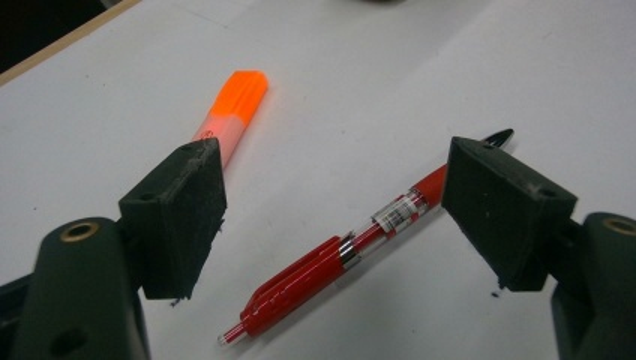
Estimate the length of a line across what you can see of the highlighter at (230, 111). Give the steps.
Actual size ~ 2.5 cm
Endpoints: (213, 102), (249, 123)
Size in pixels = sqrt((249 - 213)**2 + (123 - 102)**2) = 42 px
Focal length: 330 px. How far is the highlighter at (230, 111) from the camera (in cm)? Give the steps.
Depth = focal length * actual size / size in pixels = 330 * 2.5 / 42 = 19.6 cm
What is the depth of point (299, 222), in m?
0.15
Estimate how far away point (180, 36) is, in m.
0.28
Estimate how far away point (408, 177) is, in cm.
15.2
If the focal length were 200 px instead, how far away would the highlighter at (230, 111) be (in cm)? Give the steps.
Depth = focal length * actual size / size in pixels = 200 * 2.5 / 42 = 11.9 cm
